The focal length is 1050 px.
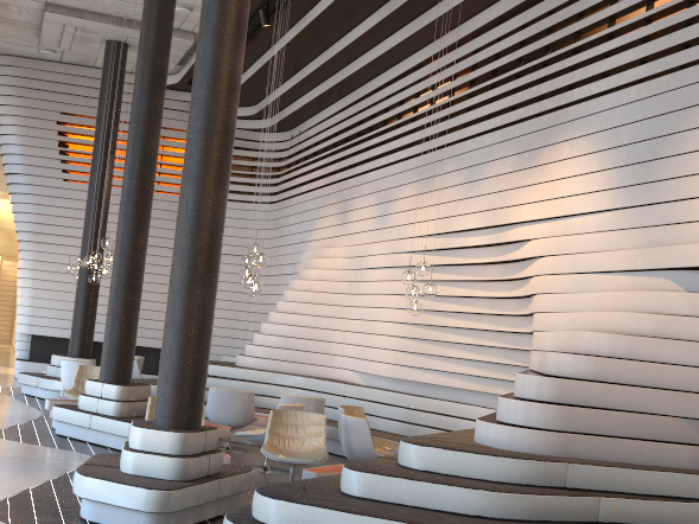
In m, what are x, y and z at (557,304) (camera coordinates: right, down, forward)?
(1.88, 0.38, 9.42)

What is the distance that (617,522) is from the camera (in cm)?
662

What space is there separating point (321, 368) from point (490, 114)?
5.25 m

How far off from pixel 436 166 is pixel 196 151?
5.10 meters

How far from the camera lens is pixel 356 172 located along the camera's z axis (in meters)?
15.6

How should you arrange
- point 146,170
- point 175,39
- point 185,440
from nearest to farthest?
1. point 185,440
2. point 146,170
3. point 175,39

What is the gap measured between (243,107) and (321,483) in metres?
14.3

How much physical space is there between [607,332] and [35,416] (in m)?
8.91

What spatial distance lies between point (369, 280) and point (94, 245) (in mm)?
5358

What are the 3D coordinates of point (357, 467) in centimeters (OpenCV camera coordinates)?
(5, 133, 669)

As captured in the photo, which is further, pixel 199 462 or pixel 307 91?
pixel 307 91

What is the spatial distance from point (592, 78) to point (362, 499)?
4.91 meters

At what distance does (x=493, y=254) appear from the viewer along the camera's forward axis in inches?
442

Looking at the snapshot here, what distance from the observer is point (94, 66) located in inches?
800

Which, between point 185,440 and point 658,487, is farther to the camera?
point 185,440

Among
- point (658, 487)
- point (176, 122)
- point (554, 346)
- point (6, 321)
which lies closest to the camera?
point (658, 487)

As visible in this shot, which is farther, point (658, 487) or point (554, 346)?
point (554, 346)

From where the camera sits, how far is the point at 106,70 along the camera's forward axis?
17.6m

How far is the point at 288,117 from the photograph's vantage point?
63.4 feet

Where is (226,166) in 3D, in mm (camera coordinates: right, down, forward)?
(-960, -741, 8200)

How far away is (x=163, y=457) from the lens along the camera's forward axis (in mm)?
7737

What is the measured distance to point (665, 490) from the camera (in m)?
6.85

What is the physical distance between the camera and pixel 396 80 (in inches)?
586
